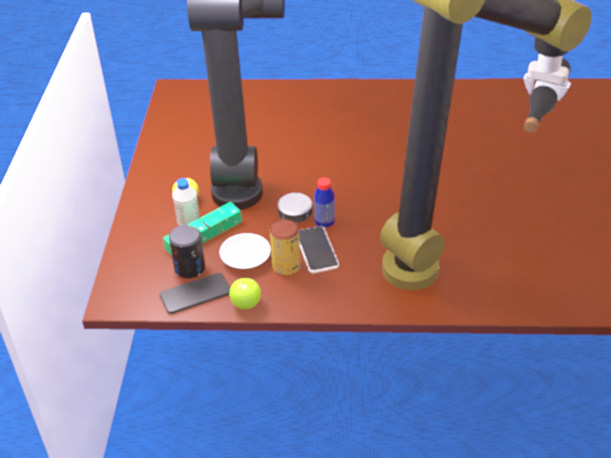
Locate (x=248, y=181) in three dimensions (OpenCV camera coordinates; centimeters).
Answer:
(-14.2, -11.8, 220.8)

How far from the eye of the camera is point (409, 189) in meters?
1.883

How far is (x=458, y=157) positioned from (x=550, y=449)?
1009 mm

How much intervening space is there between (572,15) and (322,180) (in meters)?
0.678

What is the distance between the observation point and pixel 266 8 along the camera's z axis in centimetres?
200.3

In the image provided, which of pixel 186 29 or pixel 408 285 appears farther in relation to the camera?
pixel 186 29

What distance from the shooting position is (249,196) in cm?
224.1

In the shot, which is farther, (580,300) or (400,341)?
(400,341)

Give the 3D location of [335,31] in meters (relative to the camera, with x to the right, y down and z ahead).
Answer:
(0.161, -1.058, 4.731)

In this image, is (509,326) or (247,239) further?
(247,239)

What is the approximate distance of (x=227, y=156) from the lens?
7.113ft

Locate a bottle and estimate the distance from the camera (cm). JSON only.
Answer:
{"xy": [185, 202], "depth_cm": 215.5}

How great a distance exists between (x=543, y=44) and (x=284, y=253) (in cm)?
72.7

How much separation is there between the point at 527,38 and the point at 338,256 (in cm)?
291.6

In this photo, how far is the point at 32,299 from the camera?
7.065 ft

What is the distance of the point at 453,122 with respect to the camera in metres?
2.514

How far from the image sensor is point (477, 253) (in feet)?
6.925

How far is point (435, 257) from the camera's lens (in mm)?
2003
